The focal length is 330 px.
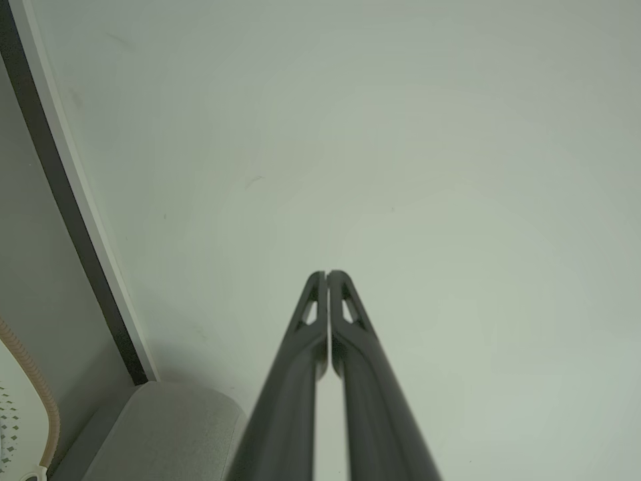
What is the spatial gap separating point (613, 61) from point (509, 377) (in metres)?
0.676

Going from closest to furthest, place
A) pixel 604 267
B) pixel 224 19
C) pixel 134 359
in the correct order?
pixel 224 19
pixel 604 267
pixel 134 359

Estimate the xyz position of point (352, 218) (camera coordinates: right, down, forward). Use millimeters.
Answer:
(59, -40, 601)

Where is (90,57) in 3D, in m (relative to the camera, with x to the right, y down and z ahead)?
(-0.347, -0.278, 0.488)

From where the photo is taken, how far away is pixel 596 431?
33.23 inches

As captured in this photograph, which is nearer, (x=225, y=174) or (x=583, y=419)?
(x=225, y=174)

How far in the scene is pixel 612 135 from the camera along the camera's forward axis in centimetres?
51.3

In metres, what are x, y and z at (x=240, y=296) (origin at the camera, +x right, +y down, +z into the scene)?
(-0.171, 0.121, 0.693)

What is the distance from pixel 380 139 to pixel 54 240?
61.8 centimetres

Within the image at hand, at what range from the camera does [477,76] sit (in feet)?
1.599

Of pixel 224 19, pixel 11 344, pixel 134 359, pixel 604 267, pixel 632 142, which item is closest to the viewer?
pixel 11 344

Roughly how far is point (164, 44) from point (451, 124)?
0.449m

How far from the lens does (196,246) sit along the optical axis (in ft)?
2.096

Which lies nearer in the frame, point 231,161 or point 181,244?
point 231,161

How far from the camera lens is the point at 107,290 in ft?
2.260

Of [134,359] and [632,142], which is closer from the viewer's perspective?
[632,142]

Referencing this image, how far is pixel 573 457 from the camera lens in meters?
0.908

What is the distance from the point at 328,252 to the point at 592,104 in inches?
19.18

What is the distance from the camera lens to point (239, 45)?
47.8 cm

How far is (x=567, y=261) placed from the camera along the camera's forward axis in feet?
2.042

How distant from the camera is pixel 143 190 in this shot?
587 millimetres

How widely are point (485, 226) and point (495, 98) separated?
219mm

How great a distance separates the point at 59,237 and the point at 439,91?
715 millimetres
